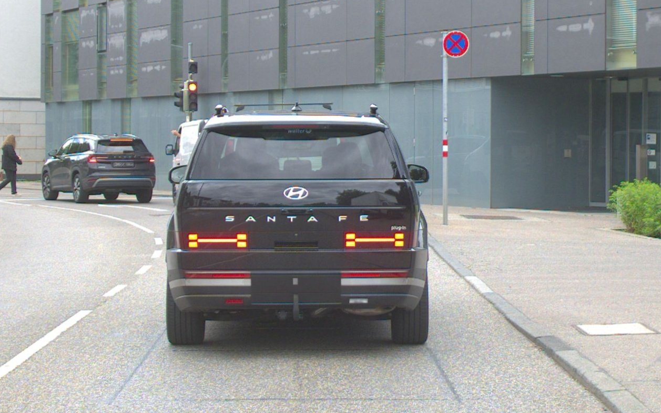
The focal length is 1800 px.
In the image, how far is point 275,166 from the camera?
14039mm

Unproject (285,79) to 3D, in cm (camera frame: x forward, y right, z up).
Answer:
(4798, -120, 336)

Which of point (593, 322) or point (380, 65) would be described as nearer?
point (593, 322)

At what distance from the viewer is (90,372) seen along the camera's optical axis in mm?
11968

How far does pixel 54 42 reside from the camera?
72919 millimetres

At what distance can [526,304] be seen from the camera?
16.4m

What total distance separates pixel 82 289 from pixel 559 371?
7.85 meters

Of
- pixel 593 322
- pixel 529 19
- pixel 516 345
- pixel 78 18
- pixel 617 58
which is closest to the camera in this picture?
pixel 516 345

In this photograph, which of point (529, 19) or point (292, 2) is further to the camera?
point (292, 2)

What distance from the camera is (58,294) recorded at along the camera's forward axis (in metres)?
17.8

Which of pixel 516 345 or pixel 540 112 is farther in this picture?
pixel 540 112

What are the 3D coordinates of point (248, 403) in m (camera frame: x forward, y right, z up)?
(10.46, -0.47, -1.13)

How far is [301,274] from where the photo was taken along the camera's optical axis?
39.2 feet

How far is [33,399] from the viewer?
10.6 meters

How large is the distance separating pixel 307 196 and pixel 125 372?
1.65 metres

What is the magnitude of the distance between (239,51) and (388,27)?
9.42 m

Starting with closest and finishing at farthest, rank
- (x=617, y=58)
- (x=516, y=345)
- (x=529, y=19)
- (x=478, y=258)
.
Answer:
(x=516, y=345)
(x=478, y=258)
(x=617, y=58)
(x=529, y=19)

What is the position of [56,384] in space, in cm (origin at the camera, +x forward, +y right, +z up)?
(1128, -171, -110)

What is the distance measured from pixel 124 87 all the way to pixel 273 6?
1232 centimetres

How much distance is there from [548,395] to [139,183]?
1278 inches

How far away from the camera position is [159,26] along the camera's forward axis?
56753 mm

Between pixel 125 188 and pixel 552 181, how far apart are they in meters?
10.6

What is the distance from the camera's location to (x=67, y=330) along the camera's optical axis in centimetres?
1440
